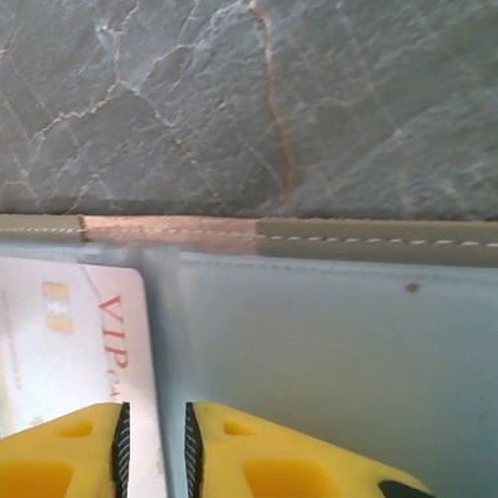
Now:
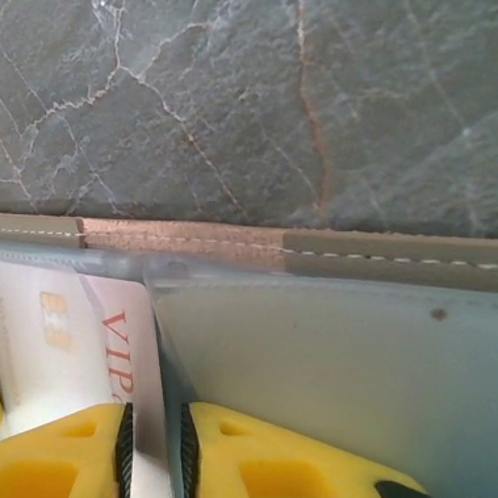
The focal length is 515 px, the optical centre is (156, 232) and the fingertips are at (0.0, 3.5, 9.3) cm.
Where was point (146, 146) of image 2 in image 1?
[140, 149]
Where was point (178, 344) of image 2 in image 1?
[170, 322]
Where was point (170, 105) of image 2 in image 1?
[161, 114]
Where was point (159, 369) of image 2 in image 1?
[151, 345]
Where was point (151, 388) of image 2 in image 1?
[144, 362]
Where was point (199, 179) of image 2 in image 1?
[185, 176]
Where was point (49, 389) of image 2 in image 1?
[50, 371]
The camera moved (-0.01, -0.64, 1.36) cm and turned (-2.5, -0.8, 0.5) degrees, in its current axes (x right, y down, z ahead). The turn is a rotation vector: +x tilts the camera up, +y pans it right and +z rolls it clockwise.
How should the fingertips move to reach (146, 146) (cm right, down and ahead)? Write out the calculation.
Same point in image 1: (140, 149)
Lens distortion: small
Without the rotation = (140, 149) rotated by (2.5, 0.8, -0.5) degrees = (146, 126)
Shift in y = 126 - 146 = -20 px
Pixels from centre = 126 - 232 = -106 px
Depth = (focal length * move down - pixels from centre * move ahead) / shift = (515 * (-0.64) - (-106) * 1.36) / (-20) = (-329.6 - (-144.16)) / (-20) = -185.44 / (-20) = 9.3 cm
Right of the camera = (x - centre x) * depth / focal length = (146 - 156) * 9.3 / 515 = -0.2 cm
Down from the camera = (y - centre y) * depth / focal length = (146 - 232) * 9.3 / 515 = -1.6 cm
From the fingertips = (right, down, depth) - fingertips = (-0.2, -1.6, 9.3) - (0.0, 3.5, 9.3) = (-0.2, -5.1, 0.0) cm
Between the fingers? no
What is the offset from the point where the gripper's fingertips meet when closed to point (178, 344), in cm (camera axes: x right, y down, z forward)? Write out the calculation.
Same point in image 1: (170, 322)
Lens distortion: small
Without the rotation = (170, 322) rotated by (2.5, 0.8, -0.5) degrees = (178, 299)
Shift in y = 299 - 344 = -45 px
Pixels from centre = 299 - 232 = 67 px
Depth = (focal length * move down - pixels from centre * move ahead) / shift = (515 * (-0.64) - 67 * 1.36) / (-45) = (-329.6 - 91.12) / (-45) = -420.72 / (-45) = 9.3 cm
Right of the camera = (x - centre x) * depth / focal length = (178 - 156) * 9.3 / 515 = 0.4 cm
Down from the camera = (y - centre y) * depth / focal length = (344 - 232) * 9.3 / 515 = 2.0 cm
From the fingertips = (right, down, depth) - fingertips = (0.4, 2.0, 9.3) - (0.0, 3.5, 9.3) = (0.4, -1.5, 0.0) cm
Between the fingers? maybe
